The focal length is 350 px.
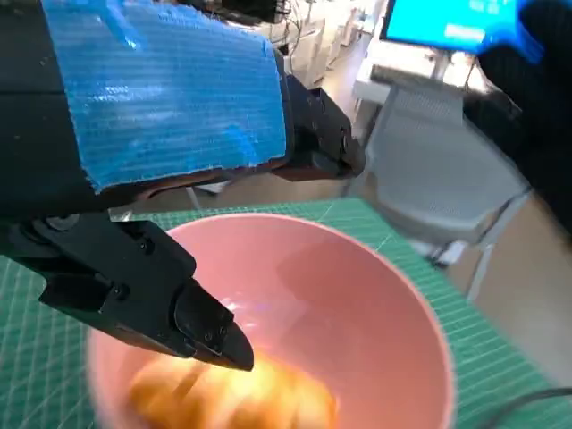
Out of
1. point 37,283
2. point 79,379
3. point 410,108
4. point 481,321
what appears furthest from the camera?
point 410,108

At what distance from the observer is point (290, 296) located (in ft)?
0.962

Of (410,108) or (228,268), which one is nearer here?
(228,268)

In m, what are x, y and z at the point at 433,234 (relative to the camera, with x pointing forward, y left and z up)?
(1.110, -0.474, -0.057)

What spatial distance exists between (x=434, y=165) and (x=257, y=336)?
831 mm

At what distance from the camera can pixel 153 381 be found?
16.0 centimetres

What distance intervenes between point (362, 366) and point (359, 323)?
3.2cm

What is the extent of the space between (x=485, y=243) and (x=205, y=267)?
1.107m

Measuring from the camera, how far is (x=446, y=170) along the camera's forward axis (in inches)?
37.32

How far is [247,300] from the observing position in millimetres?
283

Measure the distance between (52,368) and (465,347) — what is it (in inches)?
13.55

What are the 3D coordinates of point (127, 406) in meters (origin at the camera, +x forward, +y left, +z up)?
(0.146, 0.066, -0.080)

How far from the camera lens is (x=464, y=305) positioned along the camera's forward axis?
0.380 meters

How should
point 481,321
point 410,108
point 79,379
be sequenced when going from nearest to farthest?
point 79,379
point 481,321
point 410,108

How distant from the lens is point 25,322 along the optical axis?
266 mm

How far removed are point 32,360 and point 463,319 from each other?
0.380m

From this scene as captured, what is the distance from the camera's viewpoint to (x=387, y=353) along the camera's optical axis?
0.241 meters

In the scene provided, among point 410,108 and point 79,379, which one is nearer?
point 79,379

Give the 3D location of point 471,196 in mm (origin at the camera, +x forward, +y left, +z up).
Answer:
(982, -526, 58)

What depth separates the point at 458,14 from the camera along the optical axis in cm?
100.3

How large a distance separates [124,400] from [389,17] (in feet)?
3.755

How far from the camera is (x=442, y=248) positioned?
1445mm
